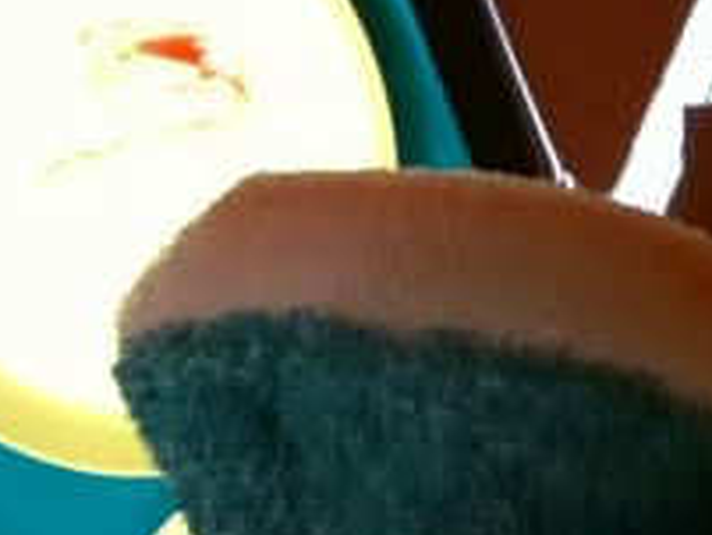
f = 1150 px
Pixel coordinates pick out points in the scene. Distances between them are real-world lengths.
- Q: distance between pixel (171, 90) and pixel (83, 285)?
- About 6.8 cm
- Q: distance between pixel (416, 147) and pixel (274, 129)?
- About 4.0 cm
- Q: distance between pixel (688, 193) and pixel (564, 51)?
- About 5.0 cm
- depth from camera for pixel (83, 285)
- About 35.9 cm
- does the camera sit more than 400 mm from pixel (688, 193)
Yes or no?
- No
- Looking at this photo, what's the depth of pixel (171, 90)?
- About 33.5 cm
